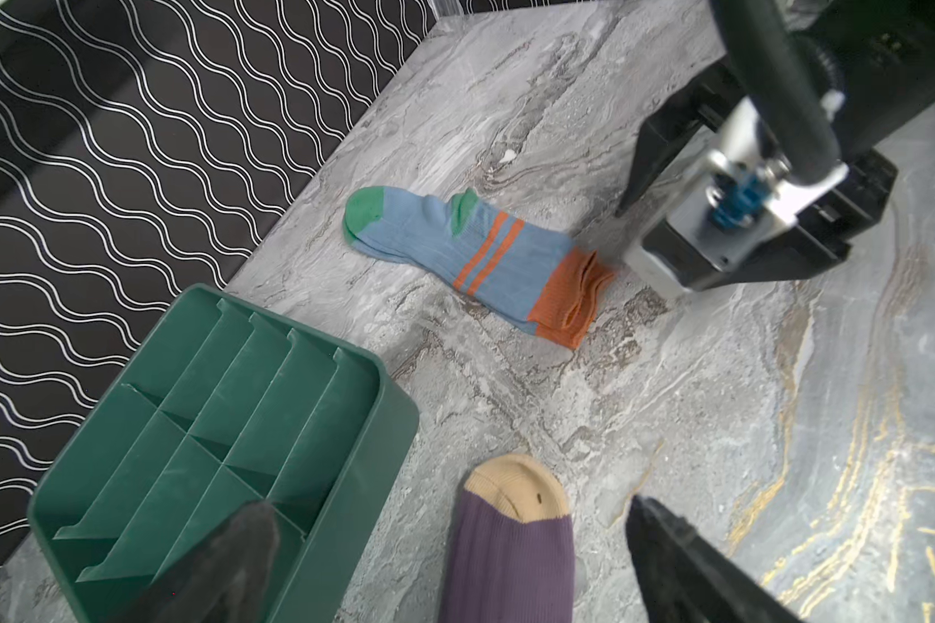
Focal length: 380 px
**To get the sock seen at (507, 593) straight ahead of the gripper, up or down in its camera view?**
down

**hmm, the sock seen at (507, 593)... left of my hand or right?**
right

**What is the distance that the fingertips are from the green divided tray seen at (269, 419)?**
roughly 28.2 cm

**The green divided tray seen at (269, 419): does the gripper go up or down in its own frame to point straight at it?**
down

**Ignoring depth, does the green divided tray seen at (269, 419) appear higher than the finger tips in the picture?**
yes

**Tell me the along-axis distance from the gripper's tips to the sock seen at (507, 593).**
roughly 7.9 cm

